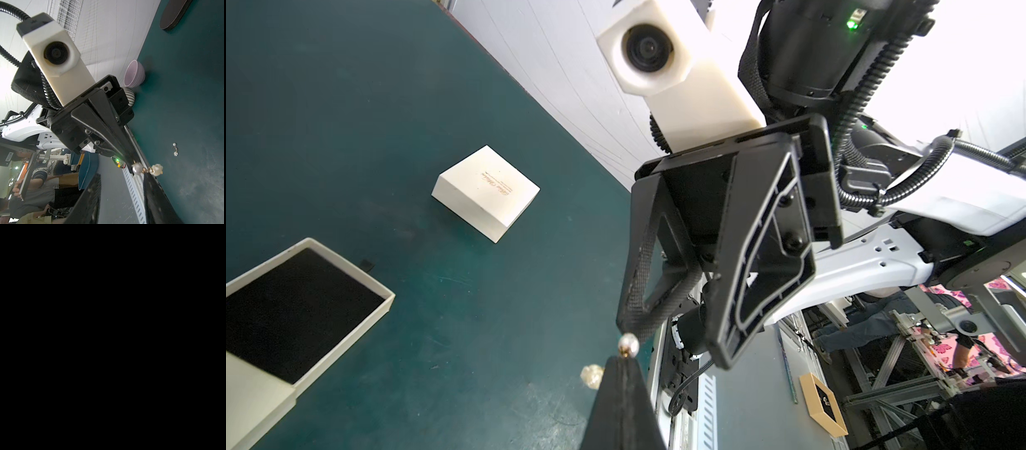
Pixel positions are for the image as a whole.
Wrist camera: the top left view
The lateral shift required before the jaws line up with the earrings at column 137, row 168 is 1.5 cm right.
In camera coordinates, the earrings at column 137, row 168 has a depth of 9.6 cm.
